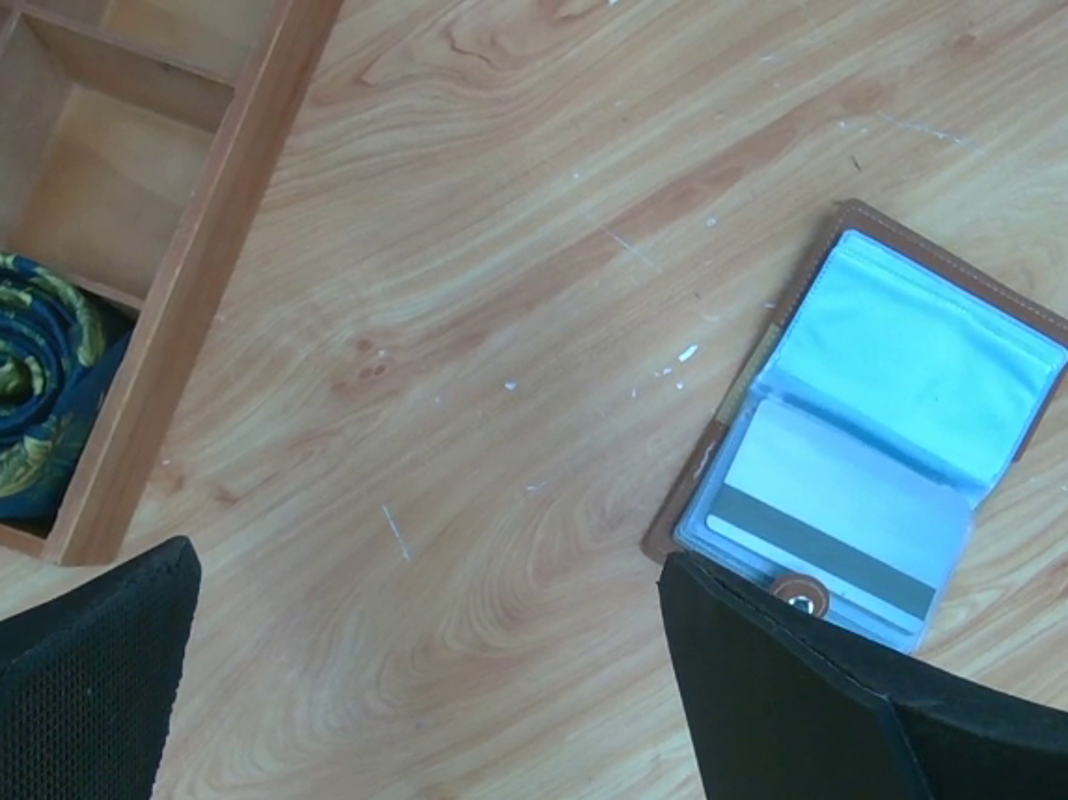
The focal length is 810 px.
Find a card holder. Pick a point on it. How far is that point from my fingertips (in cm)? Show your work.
Where the fingertips would meet: at (429, 556), depth ~ 14.9 cm
Card holder: at (888, 400), depth ~ 29.6 cm
Forward = object depth - fingertip depth = 29.6 - 14.9 = 14.7 cm
Right of the fingertips ~ 16.9 cm
Down from the fingertips ~ -3.9 cm
Total distance = sqrt(forward**2 + right**2 + down**2) = sqrt(14.7**2 + 16.9**2 + (-3.9)**2) = 22.7 cm
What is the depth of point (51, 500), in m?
0.259
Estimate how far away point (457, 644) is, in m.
0.300
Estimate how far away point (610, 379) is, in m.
0.311
